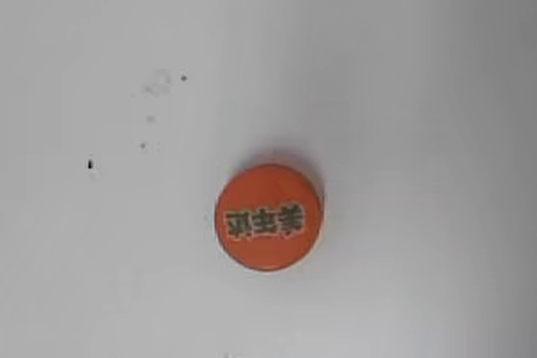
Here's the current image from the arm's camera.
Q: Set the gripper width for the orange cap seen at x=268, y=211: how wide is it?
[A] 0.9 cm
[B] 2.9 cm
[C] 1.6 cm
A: B
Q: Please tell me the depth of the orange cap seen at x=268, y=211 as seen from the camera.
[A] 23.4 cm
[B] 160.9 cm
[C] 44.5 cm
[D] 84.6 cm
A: A
